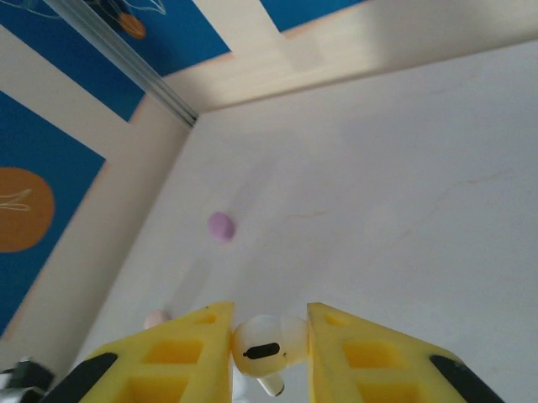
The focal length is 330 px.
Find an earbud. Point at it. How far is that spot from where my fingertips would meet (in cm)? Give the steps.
Where the fingertips would meet: pixel (272, 319), depth ≈ 9.4 cm
Earbud: pixel (270, 343), depth ≈ 8.0 cm
Ahead = object depth - fingertip depth = 8.0 - 9.4 = -1.4 cm
Right of the fingertips ≈ -0.1 cm
Down from the fingertips ≈ 0.1 cm
Distance = sqrt(ahead^2 + right^2 + down^2) = sqrt((-1.4)^2 + (-0.1)^2 + 0.1^2) = 1.4 cm
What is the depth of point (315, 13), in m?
0.55
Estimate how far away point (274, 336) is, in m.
0.08
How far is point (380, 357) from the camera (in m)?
0.07
